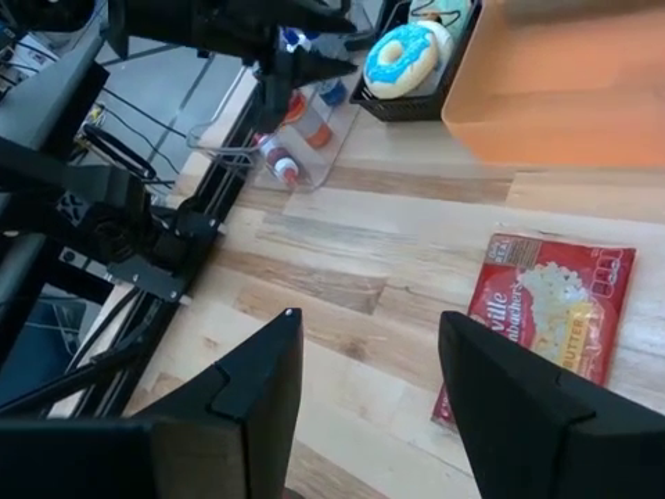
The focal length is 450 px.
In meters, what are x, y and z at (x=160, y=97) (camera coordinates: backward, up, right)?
(-3.272, 1.106, -1.257)

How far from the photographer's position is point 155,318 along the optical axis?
58.0 centimetres

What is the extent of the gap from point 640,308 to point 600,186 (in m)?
0.108

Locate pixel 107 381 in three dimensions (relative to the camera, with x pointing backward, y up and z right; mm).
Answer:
(-578, -171, -291)

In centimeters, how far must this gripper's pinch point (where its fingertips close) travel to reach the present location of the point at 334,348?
33.7

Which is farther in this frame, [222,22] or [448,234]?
[448,234]

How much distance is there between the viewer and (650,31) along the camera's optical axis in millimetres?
406

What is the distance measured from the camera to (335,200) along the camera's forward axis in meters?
0.530

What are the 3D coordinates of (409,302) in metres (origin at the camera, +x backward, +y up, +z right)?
(-0.416, -0.049, 0.071)

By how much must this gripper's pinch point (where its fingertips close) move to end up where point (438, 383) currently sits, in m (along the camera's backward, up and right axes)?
(-0.258, -0.090, 0.076)

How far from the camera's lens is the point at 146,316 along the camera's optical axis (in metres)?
0.587

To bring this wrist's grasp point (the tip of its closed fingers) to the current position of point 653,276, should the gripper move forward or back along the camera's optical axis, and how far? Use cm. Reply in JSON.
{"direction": "forward", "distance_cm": 20.9}

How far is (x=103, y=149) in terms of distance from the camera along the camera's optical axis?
54.21 inches

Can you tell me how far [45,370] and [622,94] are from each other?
1.576 meters

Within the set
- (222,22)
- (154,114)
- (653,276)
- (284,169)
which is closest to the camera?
(653,276)

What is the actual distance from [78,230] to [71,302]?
3.932ft

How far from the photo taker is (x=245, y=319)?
0.522 m

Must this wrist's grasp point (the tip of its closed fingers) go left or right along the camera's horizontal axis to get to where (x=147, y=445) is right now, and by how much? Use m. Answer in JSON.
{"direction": "left", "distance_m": 0.025}

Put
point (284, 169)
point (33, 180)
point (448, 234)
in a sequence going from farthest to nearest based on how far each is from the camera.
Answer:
point (284, 169)
point (33, 180)
point (448, 234)

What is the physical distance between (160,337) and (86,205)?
0.640ft

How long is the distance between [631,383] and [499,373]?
0.289m

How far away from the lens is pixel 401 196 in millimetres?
479

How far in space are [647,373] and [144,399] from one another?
520 millimetres

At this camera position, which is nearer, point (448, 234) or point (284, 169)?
point (448, 234)

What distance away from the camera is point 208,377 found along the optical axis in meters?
0.071

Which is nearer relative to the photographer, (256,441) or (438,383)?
(256,441)

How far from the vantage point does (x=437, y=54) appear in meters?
0.463
